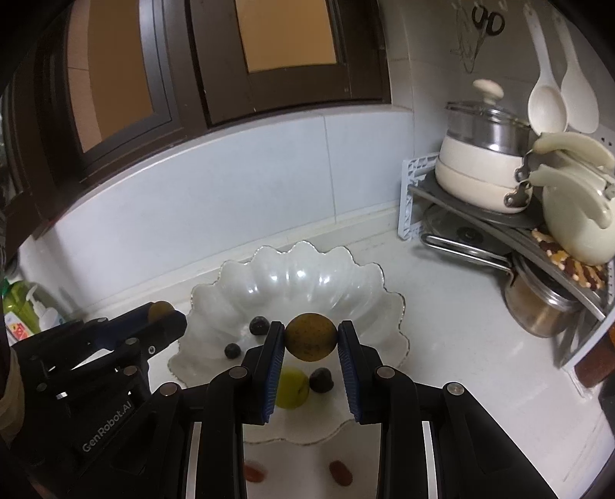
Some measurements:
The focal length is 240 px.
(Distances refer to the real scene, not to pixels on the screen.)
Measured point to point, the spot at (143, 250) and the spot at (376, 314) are 38 cm apart.
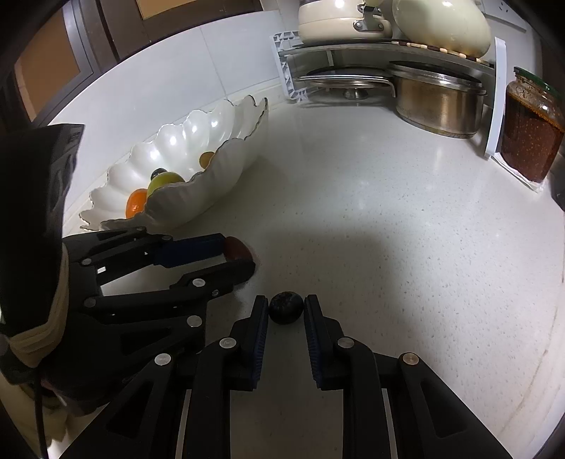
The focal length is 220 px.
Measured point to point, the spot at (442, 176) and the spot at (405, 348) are 18 cm apart.
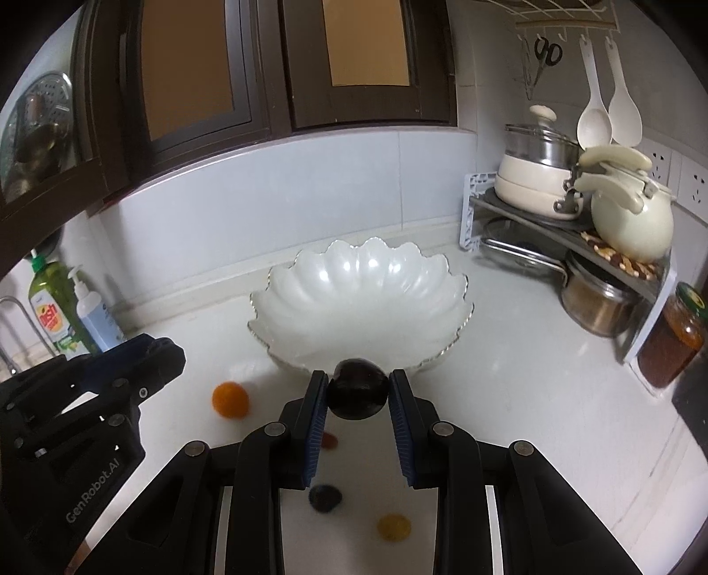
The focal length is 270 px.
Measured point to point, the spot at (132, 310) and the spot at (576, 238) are 79 cm apart.
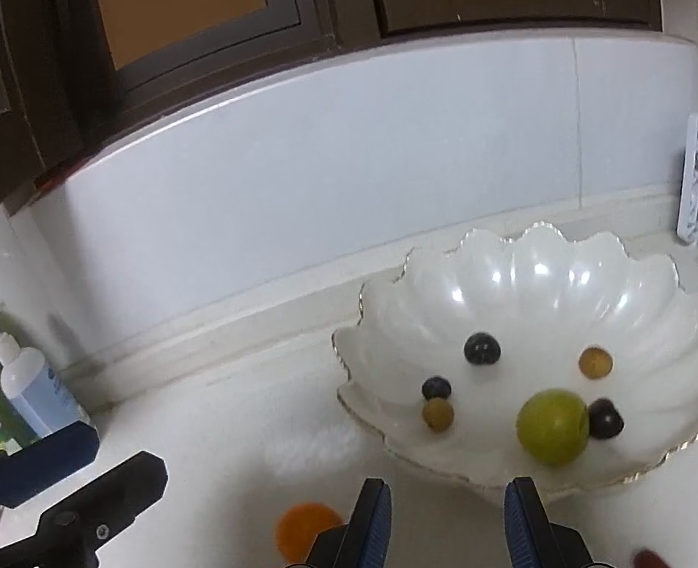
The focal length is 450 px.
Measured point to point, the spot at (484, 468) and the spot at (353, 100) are 32 cm apart.
